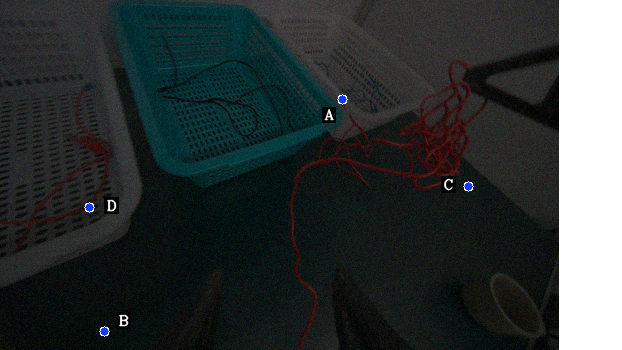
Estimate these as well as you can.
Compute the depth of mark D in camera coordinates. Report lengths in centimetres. 24.6
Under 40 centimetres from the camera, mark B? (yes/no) yes
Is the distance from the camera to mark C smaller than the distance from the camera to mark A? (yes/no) no
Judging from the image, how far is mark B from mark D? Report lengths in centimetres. 13.3
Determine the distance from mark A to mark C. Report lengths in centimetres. 37.5
